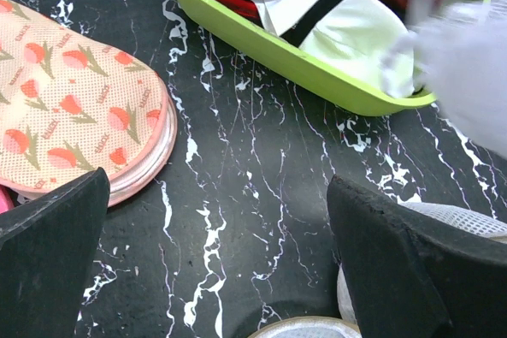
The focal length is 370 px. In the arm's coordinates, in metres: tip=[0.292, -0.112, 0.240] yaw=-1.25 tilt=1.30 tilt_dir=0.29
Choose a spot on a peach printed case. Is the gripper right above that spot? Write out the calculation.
Peach printed case: pixel (28, 91)
Where the gripper would land: (197, 253)
Offset right in the image ≈ -0.179 m
Offset up in the image ≈ 0.152 m
Image right, in the arm's axes = (cos(yaw), sin(yaw)) = (cos(-1.25), sin(-1.25)) = (0.315, -0.949)
Image up, in the arm's axes = (-sin(yaw), cos(yaw)) = (0.949, 0.315)
Move = offset right × image right + offset up × image up = -0.179 × (0.315, -0.949) + 0.152 × (0.949, 0.315) = (0.088, 0.218) m
New position = tip + move = (0.292, -0.112) + (0.088, 0.218) = (0.380, 0.106) m
Length of the move = √(0.088² + 0.218²) = 0.235 m
Lined up (within 0.02 m)? 0.235 ≥ 0.02, so no
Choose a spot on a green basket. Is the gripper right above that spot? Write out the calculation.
Green basket: pixel (267, 43)
Where the gripper would land: (197, 253)
Offset right in the image ≈ 0.064 m
Offset up in the image ≈ 0.198 m
Image right, in the arm's axes = (cos(yaw), sin(yaw)) = (cos(-1.25), sin(-1.25)) = (0.315, -0.949)
Image up, in the arm's axes = (-sin(yaw), cos(yaw)) = (0.949, 0.315)
Move = offset right × image right + offset up × image up = 0.064 × (0.315, -0.949) + 0.198 × (0.949, 0.315) = (0.208, 0.002) m
New position = tip + move = (0.292, -0.112) + (0.208, 0.002) = (0.500, -0.110) m
Length of the move = √(0.208² + 0.002²) = 0.208 m
Lined up (within 0.02 m)? 0.208 ≥ 0.02, so no
